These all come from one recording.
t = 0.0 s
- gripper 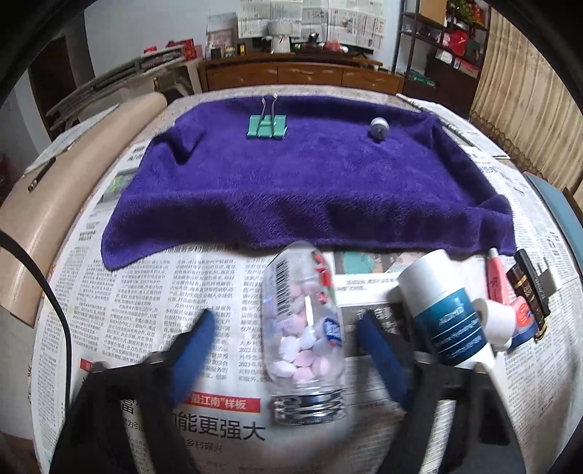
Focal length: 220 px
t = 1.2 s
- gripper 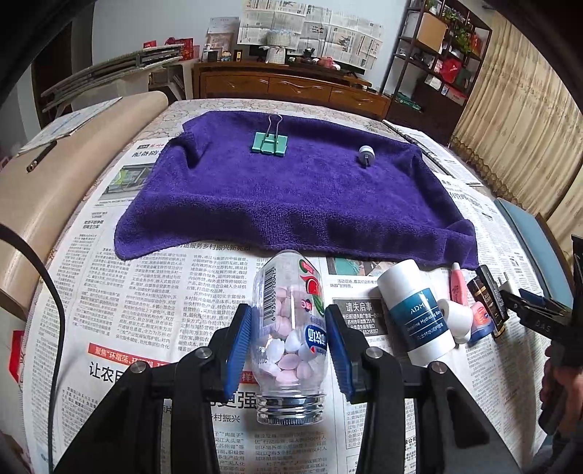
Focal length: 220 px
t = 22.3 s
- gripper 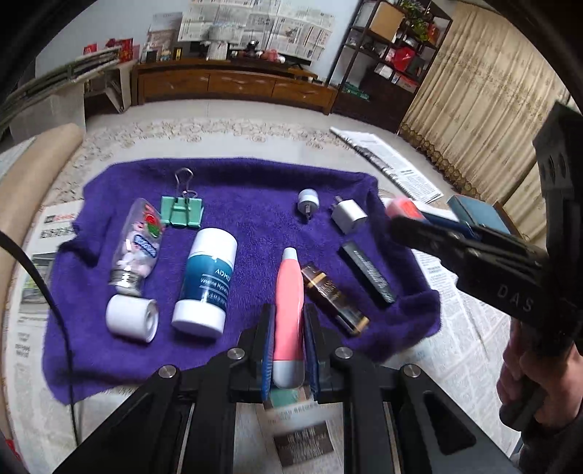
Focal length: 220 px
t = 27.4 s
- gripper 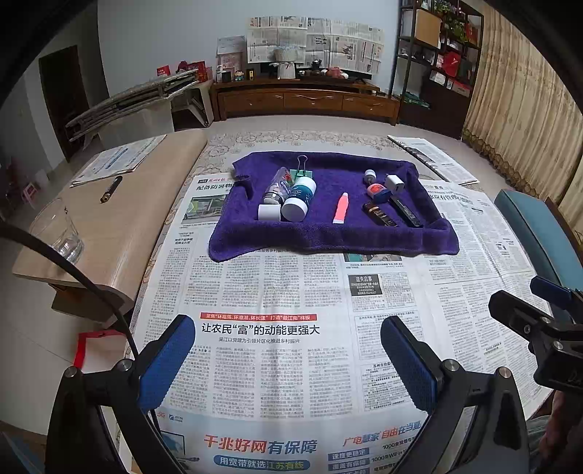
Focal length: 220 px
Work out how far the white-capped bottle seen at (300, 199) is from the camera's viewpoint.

~0.306 meters.

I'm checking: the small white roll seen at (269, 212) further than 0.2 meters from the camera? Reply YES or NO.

YES.

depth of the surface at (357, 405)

~0.177 meters.

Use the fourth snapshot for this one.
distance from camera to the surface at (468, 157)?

~1.608 meters.

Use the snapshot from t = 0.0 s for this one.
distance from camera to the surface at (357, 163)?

~0.192 meters.

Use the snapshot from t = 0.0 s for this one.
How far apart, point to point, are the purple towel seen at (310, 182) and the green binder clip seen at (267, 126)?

~0.099 meters.

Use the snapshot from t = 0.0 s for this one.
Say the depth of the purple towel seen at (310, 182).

~0.175 meters.

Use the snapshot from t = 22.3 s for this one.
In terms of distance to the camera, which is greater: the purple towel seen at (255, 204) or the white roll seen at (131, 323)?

The purple towel.

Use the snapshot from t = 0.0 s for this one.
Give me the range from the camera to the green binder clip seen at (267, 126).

~0.215 meters.

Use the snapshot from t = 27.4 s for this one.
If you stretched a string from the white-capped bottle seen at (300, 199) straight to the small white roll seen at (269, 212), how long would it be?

~0.047 meters.

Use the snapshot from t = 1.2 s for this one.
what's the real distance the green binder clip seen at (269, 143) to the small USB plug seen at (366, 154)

~0.128 meters.

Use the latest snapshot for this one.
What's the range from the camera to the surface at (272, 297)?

~0.254 meters.

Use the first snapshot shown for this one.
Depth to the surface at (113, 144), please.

~0.228 meters.

